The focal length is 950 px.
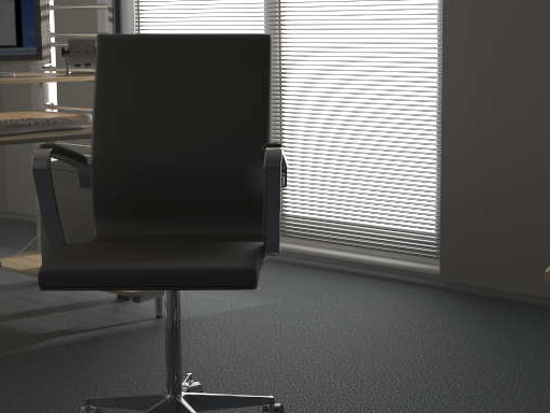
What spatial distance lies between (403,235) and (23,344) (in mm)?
1631

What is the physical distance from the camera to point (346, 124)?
4187mm

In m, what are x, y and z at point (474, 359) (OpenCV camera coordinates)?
(0.64, 0.49, 3.08)

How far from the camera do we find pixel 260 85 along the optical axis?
261 centimetres

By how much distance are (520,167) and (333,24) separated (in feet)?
3.53

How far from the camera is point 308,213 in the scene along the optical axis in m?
4.38

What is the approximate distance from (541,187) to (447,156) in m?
0.42

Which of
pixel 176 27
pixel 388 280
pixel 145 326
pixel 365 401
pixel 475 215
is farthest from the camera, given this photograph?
pixel 176 27

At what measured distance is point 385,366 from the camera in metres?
3.04

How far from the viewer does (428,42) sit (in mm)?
3883

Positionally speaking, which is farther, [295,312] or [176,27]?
[176,27]

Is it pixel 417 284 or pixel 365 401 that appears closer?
pixel 365 401

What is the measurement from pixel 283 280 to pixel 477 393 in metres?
1.44

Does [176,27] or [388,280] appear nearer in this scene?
[388,280]

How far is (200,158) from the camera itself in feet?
8.49

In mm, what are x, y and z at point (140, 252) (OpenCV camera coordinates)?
(-310, 104, 2236)

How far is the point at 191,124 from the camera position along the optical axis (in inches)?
102

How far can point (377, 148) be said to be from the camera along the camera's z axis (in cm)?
411

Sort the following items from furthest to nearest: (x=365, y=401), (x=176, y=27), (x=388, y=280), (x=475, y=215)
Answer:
(x=176, y=27), (x=388, y=280), (x=475, y=215), (x=365, y=401)

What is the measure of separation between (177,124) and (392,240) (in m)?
1.77

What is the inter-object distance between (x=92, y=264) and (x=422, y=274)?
2.09 metres

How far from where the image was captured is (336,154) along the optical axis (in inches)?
167

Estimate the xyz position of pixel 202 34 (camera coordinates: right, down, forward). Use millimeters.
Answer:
(-201, -477, 2643)
